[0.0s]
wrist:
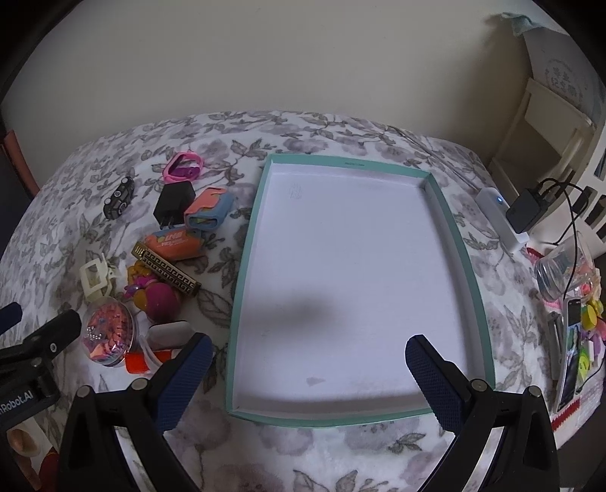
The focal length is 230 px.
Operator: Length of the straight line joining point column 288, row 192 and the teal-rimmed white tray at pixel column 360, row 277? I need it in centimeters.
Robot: About 14.1 cm.
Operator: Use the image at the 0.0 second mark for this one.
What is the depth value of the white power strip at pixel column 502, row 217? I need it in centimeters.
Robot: About 26.6 cm.
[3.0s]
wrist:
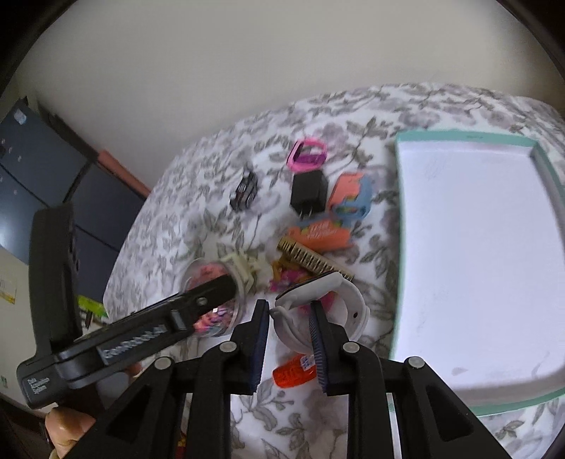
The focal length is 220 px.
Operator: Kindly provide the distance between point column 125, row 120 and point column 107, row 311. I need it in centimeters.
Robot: About 89.6 cm.
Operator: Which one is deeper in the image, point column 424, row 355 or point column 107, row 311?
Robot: Point column 107, row 311.
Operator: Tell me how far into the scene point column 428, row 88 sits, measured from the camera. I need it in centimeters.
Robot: About 26.8 cm.
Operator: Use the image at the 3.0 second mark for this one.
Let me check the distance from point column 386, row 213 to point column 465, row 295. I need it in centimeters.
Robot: About 12.3 cm.
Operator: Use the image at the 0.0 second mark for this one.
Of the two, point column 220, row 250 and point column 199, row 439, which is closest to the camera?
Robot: Point column 199, row 439.
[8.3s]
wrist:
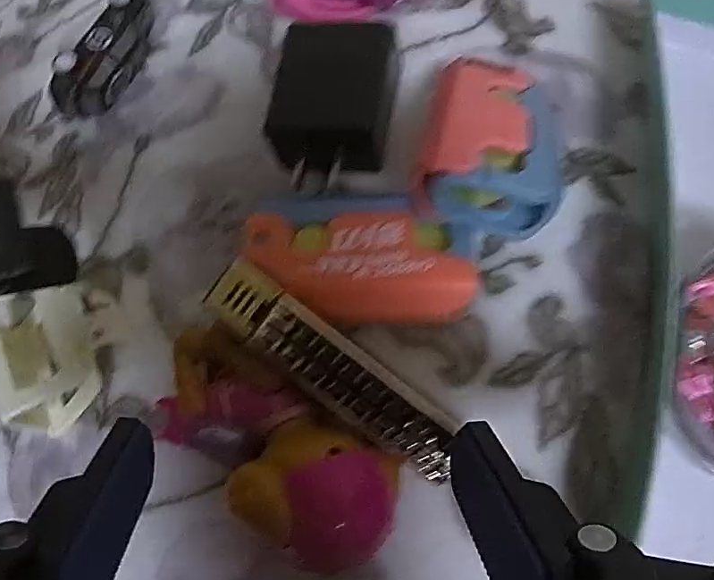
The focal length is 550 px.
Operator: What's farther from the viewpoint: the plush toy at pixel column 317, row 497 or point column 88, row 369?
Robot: Point column 88, row 369.
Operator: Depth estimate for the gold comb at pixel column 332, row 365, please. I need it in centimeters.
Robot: About 13.8 cm.
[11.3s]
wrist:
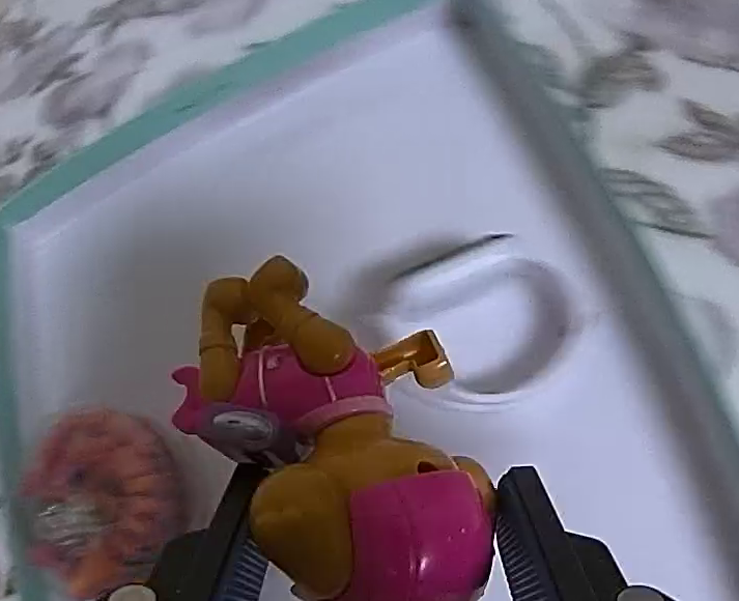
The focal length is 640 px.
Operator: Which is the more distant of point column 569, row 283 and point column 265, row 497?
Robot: Point column 569, row 283.
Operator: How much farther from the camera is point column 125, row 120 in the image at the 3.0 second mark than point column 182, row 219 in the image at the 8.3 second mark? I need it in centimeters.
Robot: 51.7 cm.
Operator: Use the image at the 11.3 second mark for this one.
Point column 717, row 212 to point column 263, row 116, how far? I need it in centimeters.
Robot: About 18.3 cm.
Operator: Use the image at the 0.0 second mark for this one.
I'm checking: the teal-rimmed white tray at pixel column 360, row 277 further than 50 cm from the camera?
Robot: No.
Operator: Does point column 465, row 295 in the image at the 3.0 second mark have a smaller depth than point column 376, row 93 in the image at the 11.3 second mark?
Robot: Yes.
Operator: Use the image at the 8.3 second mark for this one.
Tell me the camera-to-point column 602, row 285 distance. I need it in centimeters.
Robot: About 16.7 cm.
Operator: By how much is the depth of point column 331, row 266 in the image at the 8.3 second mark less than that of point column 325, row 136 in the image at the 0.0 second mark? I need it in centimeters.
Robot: 21.0 cm.
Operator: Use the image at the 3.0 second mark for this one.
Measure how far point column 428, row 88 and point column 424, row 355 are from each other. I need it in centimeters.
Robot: About 45.2 cm.
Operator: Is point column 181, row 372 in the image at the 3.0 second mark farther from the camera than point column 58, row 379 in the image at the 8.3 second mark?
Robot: No.
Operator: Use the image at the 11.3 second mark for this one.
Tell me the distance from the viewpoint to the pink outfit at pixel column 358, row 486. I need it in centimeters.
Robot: About 10.2 cm.
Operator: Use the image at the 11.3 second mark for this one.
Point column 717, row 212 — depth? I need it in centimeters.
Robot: About 19.3 cm.
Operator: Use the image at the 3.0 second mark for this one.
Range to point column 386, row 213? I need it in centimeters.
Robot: About 22.1 cm.
